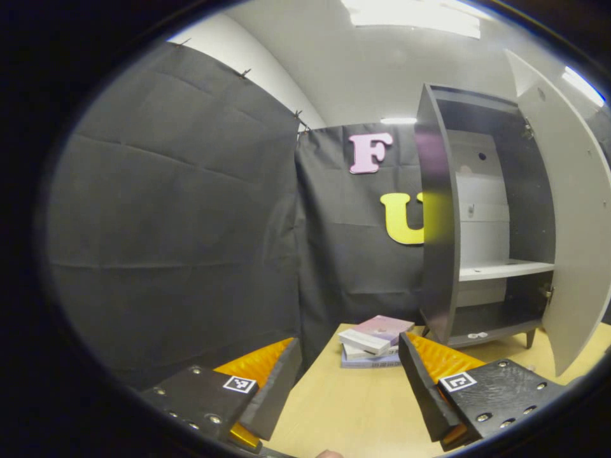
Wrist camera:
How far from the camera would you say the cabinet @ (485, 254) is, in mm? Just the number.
553

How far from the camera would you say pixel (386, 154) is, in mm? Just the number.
1126

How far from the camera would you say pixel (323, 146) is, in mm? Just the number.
1279

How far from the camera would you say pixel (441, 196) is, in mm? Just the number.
467

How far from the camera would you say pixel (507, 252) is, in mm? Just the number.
511

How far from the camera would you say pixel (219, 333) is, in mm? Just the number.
636

